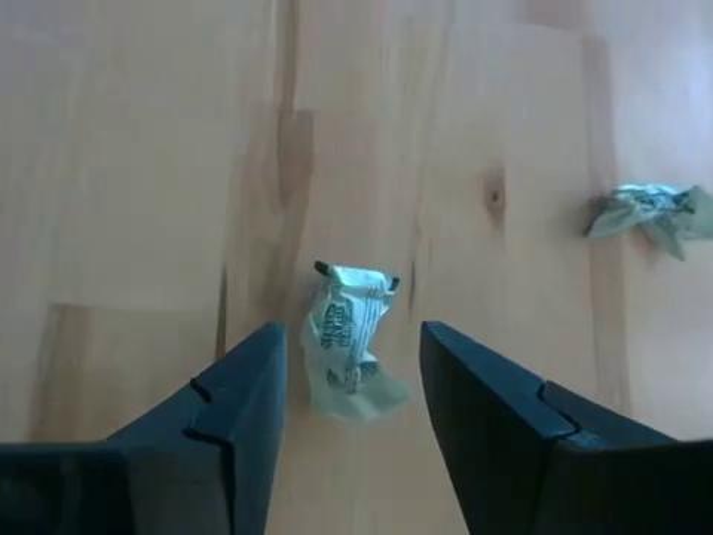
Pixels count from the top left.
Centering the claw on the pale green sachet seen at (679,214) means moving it 10.7 centimetres right and 1.6 centimetres up.
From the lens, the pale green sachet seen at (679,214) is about 15.6 centimetres away.
